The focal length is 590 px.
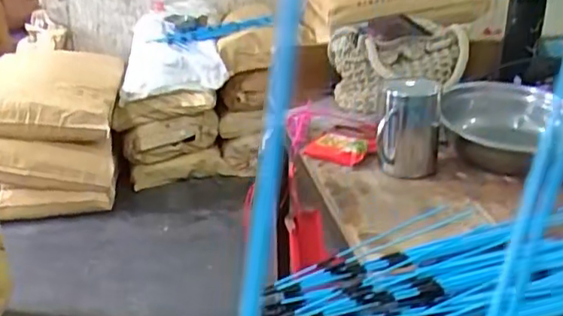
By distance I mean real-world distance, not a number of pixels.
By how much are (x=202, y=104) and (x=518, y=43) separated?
190.3 centimetres

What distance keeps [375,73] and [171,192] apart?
1990 mm

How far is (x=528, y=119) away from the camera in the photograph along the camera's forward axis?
0.92 m

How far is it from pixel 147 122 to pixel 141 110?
0.07 meters

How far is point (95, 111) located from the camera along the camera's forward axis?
2378 mm

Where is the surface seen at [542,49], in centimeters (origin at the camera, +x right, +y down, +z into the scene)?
(52.6, -21.9, 118.8)

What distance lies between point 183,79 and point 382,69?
1.95m

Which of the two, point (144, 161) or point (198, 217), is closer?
point (198, 217)

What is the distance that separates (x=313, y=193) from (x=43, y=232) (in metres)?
1.74

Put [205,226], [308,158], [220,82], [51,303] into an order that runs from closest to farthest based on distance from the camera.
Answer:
[308,158] → [51,303] → [205,226] → [220,82]

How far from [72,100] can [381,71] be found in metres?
2.00

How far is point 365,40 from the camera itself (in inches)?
42.44

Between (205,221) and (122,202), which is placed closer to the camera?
(205,221)

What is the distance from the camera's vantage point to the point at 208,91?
110.77 inches

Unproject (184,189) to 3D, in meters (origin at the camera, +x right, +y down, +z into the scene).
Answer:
(-0.481, 0.155, 2.929)

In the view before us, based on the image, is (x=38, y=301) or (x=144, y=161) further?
(x=144, y=161)

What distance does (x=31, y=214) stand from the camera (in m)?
2.58

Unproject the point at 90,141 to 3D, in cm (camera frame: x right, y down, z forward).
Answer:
(-79.6, -6.7, 245.9)

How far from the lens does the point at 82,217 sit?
102.52 inches

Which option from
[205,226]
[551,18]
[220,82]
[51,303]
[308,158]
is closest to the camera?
[308,158]

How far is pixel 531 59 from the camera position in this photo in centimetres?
115.2

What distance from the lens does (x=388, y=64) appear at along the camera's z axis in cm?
105.2

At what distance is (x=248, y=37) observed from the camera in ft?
8.39
